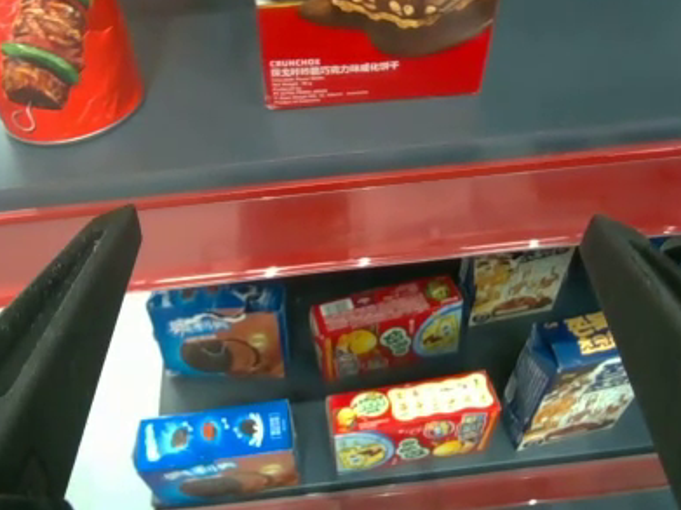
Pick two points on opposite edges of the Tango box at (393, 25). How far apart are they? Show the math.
Physical size ≈ 9.6 cm
Endpoints: (258, 25), (492, 25)
Apparent size = 492 - 258 = 234 px
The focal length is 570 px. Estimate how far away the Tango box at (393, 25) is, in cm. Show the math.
Distance from the camera = focal length · physical size / apparent size = 570 · 9.6 / 234 = 23.4 cm
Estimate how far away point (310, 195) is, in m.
0.230
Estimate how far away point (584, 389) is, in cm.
47.7
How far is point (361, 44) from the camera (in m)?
0.235
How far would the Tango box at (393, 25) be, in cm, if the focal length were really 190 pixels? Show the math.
Distance from the camera = focal length · physical size / apparent size = 190 · 9.6 / 234 = 7.8 cm
